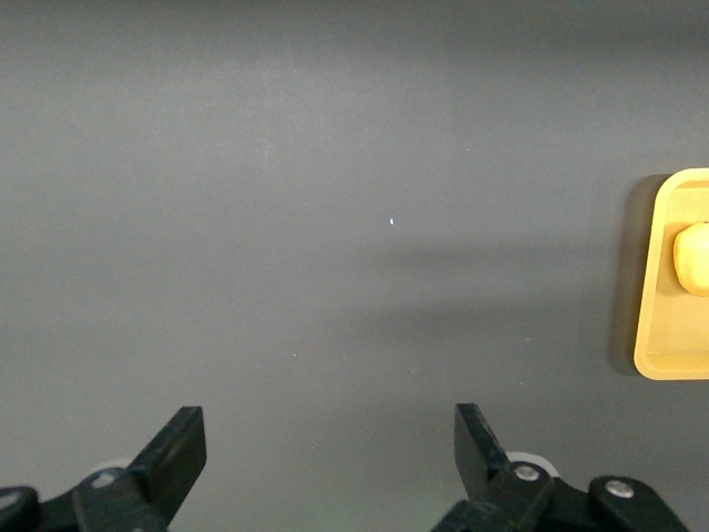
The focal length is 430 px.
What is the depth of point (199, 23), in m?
0.477
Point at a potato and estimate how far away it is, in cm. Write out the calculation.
Location: (691, 257)
Edge pixels: (691, 225), (691, 294)
Apparent span = 294 − 225 = 69 px
Physical span ≈ 8.1 cm
Depth = focal length × physical span ÷ apparent span = 430 × 8.1 ÷ 69 = 50.5 cm
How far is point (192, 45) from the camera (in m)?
0.483
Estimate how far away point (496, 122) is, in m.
0.497
